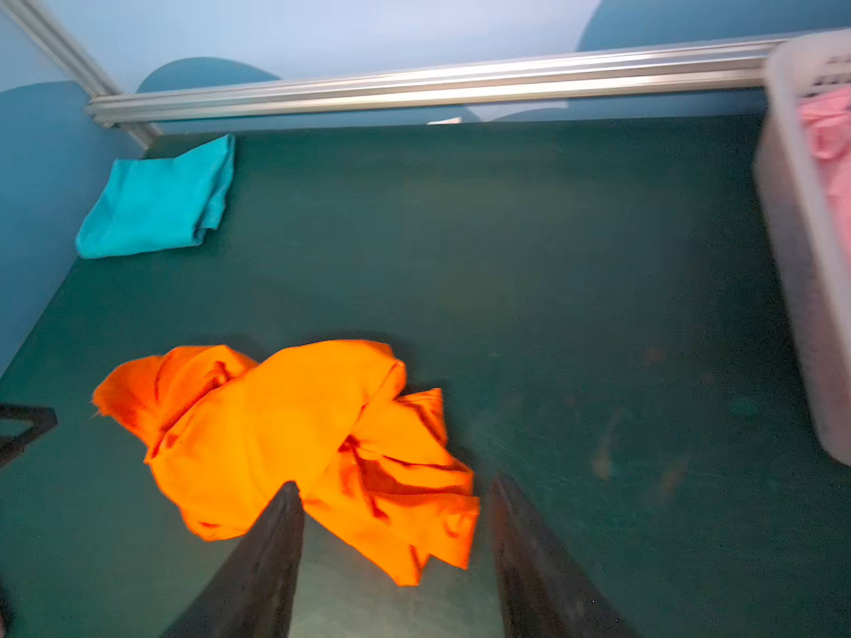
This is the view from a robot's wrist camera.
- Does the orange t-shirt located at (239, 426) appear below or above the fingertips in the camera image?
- Above
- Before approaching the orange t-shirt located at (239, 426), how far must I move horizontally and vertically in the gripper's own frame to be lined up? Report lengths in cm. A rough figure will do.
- Left by 14cm, down by 16cm
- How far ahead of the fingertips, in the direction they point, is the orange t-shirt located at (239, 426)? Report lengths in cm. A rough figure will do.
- About 19cm
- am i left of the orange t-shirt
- No
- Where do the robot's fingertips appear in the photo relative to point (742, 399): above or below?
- Below
